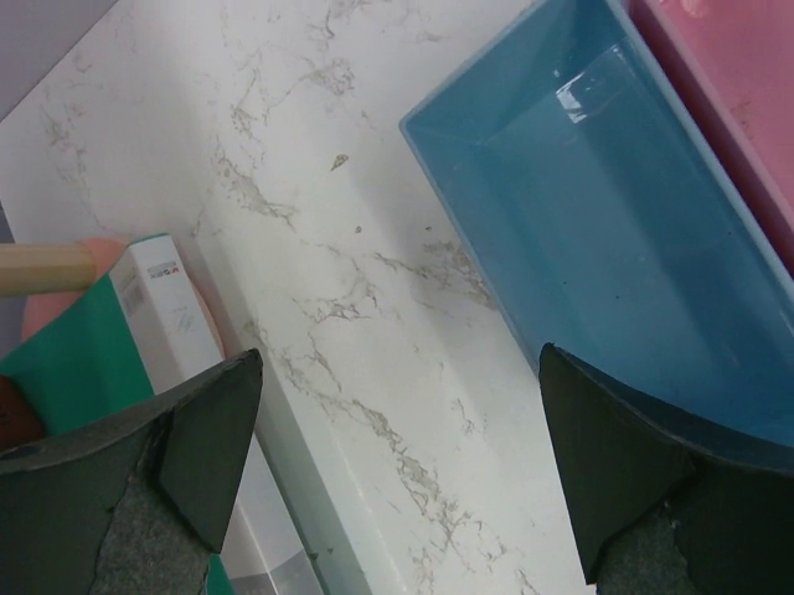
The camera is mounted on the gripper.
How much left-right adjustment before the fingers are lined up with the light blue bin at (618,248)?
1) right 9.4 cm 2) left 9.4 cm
1
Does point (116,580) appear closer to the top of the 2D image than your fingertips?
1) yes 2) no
2
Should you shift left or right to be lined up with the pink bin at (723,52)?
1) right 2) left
1
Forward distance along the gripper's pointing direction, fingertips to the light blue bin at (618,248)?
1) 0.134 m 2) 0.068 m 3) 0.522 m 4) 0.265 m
2
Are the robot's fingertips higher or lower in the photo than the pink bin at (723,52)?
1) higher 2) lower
2
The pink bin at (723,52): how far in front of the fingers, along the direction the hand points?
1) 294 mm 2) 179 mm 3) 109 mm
3
